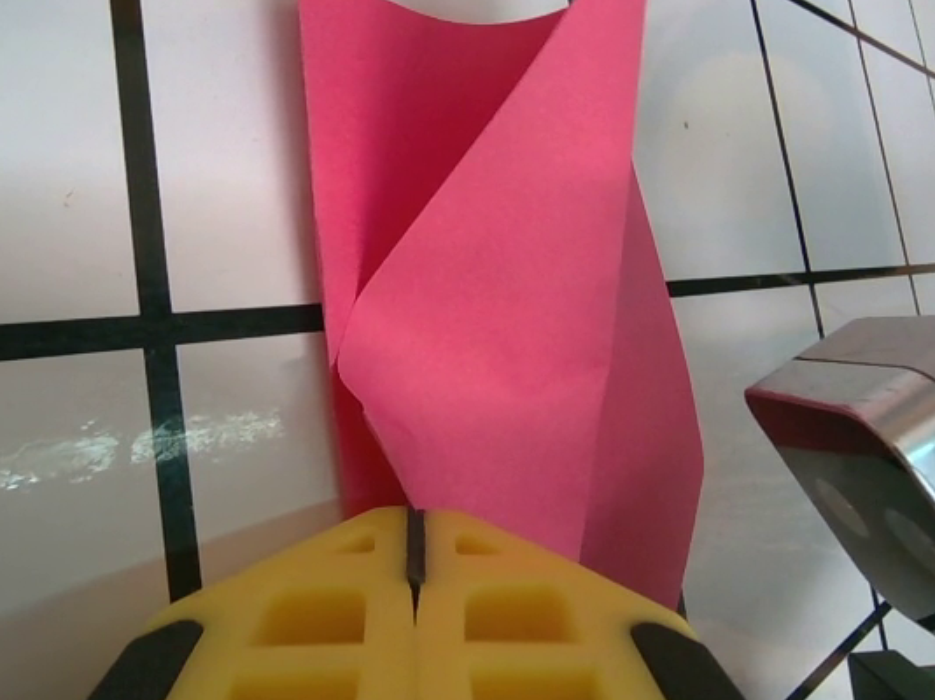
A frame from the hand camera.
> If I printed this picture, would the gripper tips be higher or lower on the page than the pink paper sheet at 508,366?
Lower
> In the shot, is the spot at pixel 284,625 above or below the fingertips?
Below
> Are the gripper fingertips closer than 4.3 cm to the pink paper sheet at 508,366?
Yes
